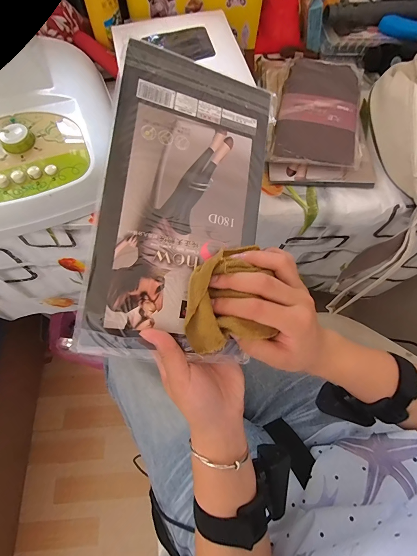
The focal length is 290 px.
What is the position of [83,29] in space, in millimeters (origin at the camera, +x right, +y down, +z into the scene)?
(-205, -407, 469)

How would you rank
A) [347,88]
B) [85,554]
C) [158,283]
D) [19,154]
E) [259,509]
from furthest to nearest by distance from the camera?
1. [85,554]
2. [347,88]
3. [19,154]
4. [259,509]
5. [158,283]

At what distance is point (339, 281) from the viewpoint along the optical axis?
50.6 centimetres

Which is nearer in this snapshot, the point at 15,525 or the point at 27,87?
the point at 27,87

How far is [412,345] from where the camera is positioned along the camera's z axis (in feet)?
1.891

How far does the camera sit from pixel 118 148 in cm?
24.7

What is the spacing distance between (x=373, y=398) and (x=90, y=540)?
3.164 ft

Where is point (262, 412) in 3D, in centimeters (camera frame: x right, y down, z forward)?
(8.9, 22.2, 47.1)

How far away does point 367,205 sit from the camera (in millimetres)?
385

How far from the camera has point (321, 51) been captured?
20.46 inches

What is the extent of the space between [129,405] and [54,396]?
0.597 meters

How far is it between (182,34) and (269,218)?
0.292 meters

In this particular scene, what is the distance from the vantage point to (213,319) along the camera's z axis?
0.233m

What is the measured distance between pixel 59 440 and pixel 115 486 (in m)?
0.228

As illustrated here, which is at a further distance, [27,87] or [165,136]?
[27,87]

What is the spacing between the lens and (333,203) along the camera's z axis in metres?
0.378

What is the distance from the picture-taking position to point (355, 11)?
512 mm

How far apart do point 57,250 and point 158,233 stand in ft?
0.772

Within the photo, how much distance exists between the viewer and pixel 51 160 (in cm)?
34.4

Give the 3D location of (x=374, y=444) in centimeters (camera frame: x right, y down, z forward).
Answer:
(18.1, 18.2, 31.2)

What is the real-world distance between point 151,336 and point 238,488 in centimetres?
16.5

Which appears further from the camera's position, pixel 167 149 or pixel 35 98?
pixel 35 98

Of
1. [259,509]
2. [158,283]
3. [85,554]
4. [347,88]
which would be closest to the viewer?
[158,283]
